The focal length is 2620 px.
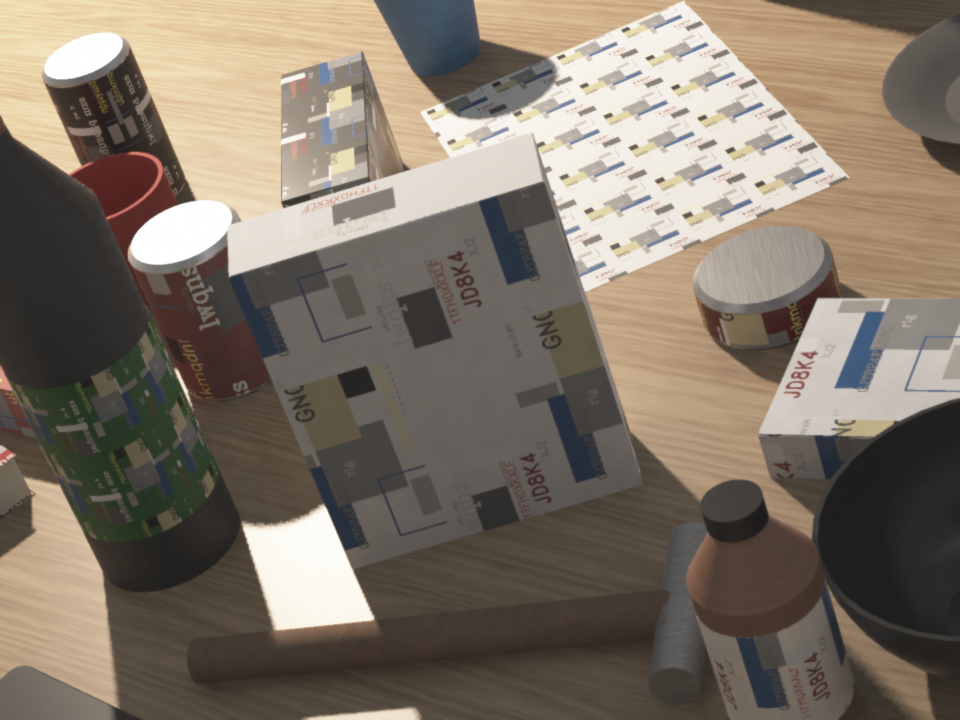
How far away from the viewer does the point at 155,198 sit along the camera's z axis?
1758 mm

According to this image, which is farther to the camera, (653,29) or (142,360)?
(653,29)

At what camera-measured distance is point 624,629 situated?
4.483 feet

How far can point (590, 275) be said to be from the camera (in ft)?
5.46

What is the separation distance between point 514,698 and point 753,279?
1.049 feet

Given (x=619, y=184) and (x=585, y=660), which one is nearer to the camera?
(x=585, y=660)

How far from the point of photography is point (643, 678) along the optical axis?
4.450 ft

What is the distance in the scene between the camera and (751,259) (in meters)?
1.56

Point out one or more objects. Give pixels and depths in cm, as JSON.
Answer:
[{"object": "box", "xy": [435, 351], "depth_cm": 141.6}]

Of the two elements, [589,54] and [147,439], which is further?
[589,54]

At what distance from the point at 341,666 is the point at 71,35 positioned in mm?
899

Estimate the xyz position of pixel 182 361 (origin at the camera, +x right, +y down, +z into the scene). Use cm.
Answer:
(-18.8, 0.1, 165.7)

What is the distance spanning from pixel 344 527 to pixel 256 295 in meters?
0.16

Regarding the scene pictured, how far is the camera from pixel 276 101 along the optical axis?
6.457ft

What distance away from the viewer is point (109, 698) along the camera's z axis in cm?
146.8

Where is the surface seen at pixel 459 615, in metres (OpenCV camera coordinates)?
(-0.011, 0.136, 1.398)

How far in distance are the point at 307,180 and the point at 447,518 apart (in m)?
0.29

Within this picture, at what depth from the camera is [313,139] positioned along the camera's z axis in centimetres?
171.2
